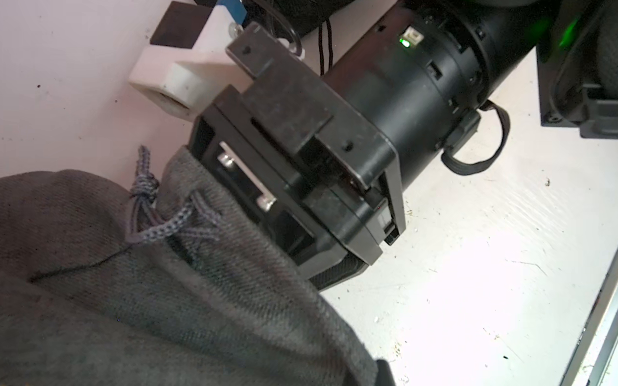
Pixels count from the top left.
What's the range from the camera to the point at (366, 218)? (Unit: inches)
4.0 inches
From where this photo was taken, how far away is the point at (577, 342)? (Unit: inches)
8.7 inches
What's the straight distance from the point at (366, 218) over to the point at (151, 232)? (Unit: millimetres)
65 millimetres
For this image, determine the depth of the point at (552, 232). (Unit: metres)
0.238 metres
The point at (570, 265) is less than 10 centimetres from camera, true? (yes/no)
no
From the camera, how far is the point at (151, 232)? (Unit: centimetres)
11.0 centimetres
